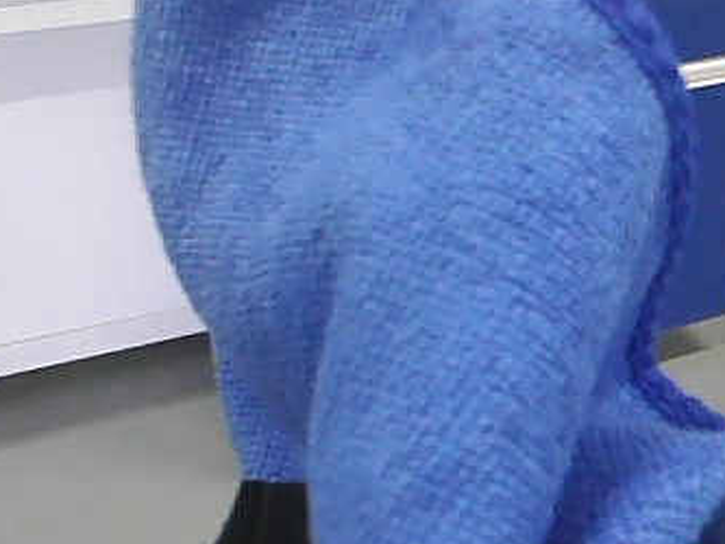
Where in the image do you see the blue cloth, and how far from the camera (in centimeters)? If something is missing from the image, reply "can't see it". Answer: (447, 353), 9 centimetres
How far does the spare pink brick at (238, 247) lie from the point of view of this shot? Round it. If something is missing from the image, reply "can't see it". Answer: can't see it
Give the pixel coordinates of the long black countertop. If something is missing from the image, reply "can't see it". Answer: can't see it
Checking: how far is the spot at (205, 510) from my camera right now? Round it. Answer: It's about 148 centimetres away.
